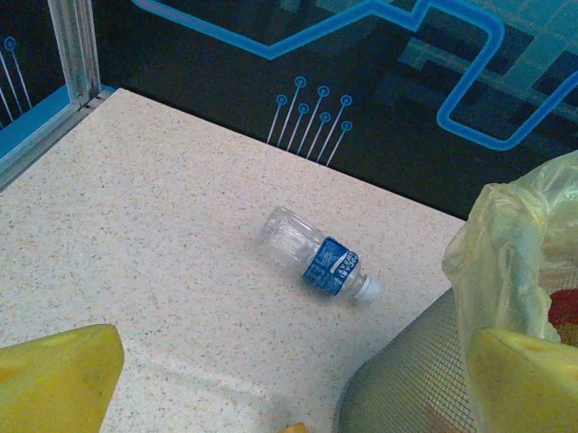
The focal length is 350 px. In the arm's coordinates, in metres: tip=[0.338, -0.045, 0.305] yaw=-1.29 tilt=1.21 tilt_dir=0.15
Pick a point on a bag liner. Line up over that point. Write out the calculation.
Bag liner: pixel (515, 244)
Spot straight below the gripper: below the picture
Error right in the picture ≈ 0.110 m
Error up in the picture ≈ 0.063 m
Picture right, in the arm's axes = (cos(yaw), sin(yaw)) = (cos(-1.29), sin(-1.29)) = (0.277, -0.961)
Picture up, in the arm's axes = (-sin(yaw), cos(yaw)) = (0.961, 0.277)
Move = error right × picture right + error up × picture up = 0.110 × (0.277, -0.961) + 0.063 × (0.961, 0.277) = (0.091, -0.088) m
Goal = tip + move = (0.338, -0.045) + (0.091, -0.088) = (0.429, -0.133) m
Distance to move = √(0.091² + (-0.088)²) = 0.127 m
Lined up to begin with (within 0.02 m)? 0.127 ≥ 0.02, so no
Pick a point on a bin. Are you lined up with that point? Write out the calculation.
Bin: pixel (406, 389)
Spot straight below the gripper: below the picture
Error right in the picture ≈ 0.135 m
Error up in the picture ≈ 0.037 m
Picture right, in the arm's axes = (cos(yaw), sin(yaw)) = (cos(-1.29), sin(-1.29)) = (0.277, -0.961)
Picture up, in the arm's axes = (-sin(yaw), cos(yaw)) = (0.961, 0.277)
Move = error right × picture right + error up × picture up = 0.135 × (0.277, -0.961) + 0.037 × (0.961, 0.277) = (0.073, -0.119) m
Goal = tip + move = (0.338, -0.045) + (0.073, -0.119) = (0.411, -0.164) m
Distance to move = √(0.073² + (-0.119)²) = 0.140 m
Lined up (within 0.02 m)? 0.140 ≥ 0.02, so no
